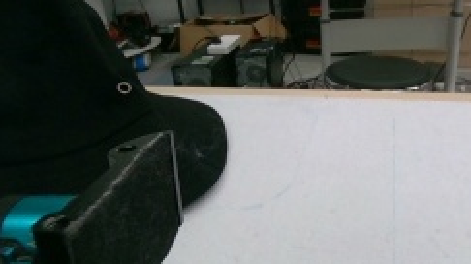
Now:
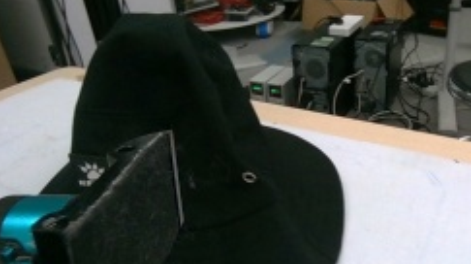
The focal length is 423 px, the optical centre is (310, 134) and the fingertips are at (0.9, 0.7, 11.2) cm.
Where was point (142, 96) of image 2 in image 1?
[0, 28]
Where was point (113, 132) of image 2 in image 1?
out of view
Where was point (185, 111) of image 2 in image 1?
[49, 43]
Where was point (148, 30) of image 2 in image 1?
out of view
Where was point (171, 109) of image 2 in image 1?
[34, 43]
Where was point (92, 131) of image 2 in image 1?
out of view
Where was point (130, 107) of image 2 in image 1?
out of view
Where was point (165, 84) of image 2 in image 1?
[25, 14]
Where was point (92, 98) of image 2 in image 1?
out of view
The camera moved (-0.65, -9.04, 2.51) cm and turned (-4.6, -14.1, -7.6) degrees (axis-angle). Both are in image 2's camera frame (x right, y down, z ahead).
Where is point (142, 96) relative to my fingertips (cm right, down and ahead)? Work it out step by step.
Same point in image 1: (0, 28)
Lens distortion: small
With the camera's turn undone = (0, 28) rotated by (4.6, 14.1, 7.6) degrees = (149, -23)
Shift in y = -23 - 96 = -119 px
Pixels from centre = -23 - 134 = -157 px
Depth = (focal length * move down - pixels from centre * move ahead) / shift = (423 * (-9.04) - (-157) * 2.51) / (-119) = (-3823.92 - (-394.07)) / (-119) = -3429.85 / (-119) = 28.8 cm
Right of the camera = (x - centre x) * depth / focal length = (142 - 310) * 28.8 / 423 = -11.4 cm
Down from the camera = (y - centre y) * depth / focal length = (96 - 134) * 28.8 / 423 = -2.6 cm
From the fingertips = (right, down, depth) - fingertips = (-11.4, -2.6, 28.8) - (0.9, 0.7, 11.2) = (-12.3, -3.3, 17.6) cm
Between the fingers? no
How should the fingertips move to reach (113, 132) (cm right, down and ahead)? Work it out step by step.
Same point in image 1: out of view, so can't triangulate
Depth by eye: about 28.5 cm
Right of the camera = (x - centre x) * depth / focal length = (113 - 310) * 28.5 / 423 = -13.3 cm
Down from the camera = (y - centre y) * depth / focal length = (132 - 134) * 28.5 / 423 = -0.1 cm
From the fingertips = (right, down, depth) - fingertips = (-13.3, -0.1, 28.5) - (0.9, 0.7, 11.2) = (-14.2, -0.8, 17.3) cm
Between the fingers? no
